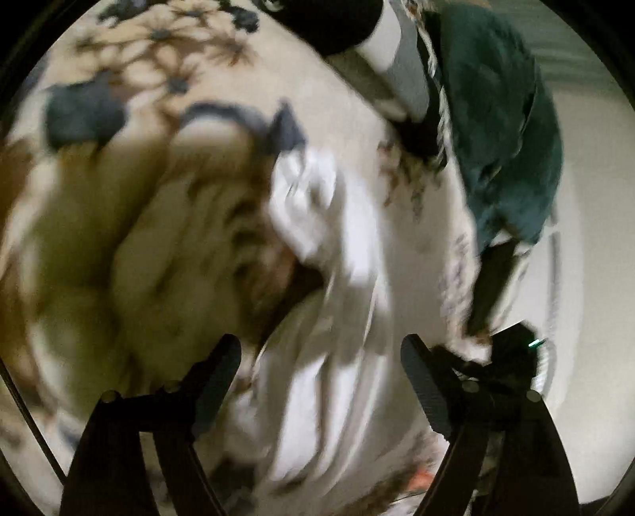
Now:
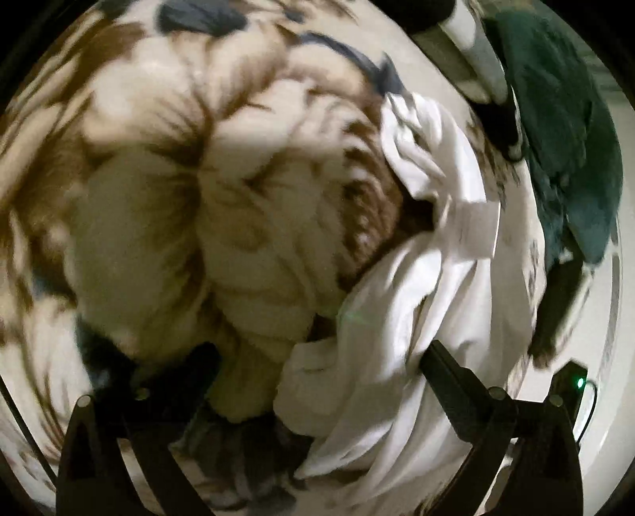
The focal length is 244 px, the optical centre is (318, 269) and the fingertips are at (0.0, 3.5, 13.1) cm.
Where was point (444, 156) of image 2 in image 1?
[334, 218]
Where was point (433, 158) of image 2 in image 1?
[323, 219]
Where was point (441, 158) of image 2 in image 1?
[331, 219]
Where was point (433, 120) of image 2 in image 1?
[324, 181]
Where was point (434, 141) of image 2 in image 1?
[324, 204]
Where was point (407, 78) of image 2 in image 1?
[307, 120]
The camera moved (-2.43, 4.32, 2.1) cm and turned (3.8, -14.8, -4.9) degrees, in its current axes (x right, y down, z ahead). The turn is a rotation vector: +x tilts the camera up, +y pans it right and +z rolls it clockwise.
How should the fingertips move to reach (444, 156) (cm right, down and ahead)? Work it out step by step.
In image 1: (334, 218)
Lens distortion: too large to triangulate
Depth ~ 11.2 cm
Right of the camera ~ 7.0 cm
Down from the camera ~ -6.2 cm
From the fingertips = (right, down, depth) - fingertips = (7.0, -6.2, 11.2) - (0.0, 3.5, 13.1) = (7.0, -9.7, -1.9) cm
If I closed now, would that point be between the fingertips? no
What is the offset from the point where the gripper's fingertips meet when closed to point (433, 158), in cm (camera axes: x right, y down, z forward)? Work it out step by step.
In image 1: (323, 219)
Lens distortion: too large to triangulate
Depth ~ 11.6 cm
Right of the camera ~ 6.4 cm
Down from the camera ~ -6.3 cm
From the fingertips = (right, down, depth) - fingertips = (6.4, -6.3, 11.6) - (0.0, 3.5, 13.1) = (6.4, -9.8, -1.5) cm
If I closed now, would that point be between the fingertips? no
